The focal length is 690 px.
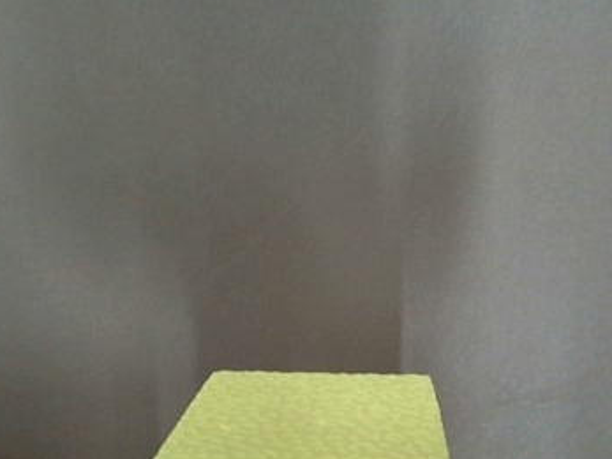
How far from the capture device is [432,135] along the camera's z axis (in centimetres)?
21.6

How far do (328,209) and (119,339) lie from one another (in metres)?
0.09

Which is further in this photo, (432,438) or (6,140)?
(6,140)

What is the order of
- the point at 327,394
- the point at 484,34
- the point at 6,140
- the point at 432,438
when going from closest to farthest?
the point at 432,438 → the point at 327,394 → the point at 484,34 → the point at 6,140

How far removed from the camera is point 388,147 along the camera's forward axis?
218 mm

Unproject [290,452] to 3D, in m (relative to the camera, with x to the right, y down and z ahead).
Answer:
(-0.003, 0.043, 0.129)

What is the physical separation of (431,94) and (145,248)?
4.15 inches

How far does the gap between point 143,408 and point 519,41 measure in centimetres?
17.4

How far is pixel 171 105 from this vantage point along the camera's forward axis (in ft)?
0.74

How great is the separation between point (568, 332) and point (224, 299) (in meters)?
0.12

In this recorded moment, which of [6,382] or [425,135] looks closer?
[425,135]

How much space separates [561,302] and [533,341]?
1.6cm

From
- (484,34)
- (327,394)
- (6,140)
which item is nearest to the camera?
(327,394)

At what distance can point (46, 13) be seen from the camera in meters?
0.23

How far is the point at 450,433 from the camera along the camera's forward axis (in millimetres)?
228

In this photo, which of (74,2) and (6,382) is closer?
(74,2)

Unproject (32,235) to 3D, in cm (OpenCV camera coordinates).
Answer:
(-9.2, 0.3, 23.7)

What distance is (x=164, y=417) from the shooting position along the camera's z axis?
240mm

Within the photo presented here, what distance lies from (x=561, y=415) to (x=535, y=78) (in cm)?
11.1

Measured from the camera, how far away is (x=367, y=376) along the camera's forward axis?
0.18m

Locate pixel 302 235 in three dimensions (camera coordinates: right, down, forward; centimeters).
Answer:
(-0.1, 0.2, 22.5)

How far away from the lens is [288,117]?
22.1cm

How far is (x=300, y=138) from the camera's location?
0.22 metres
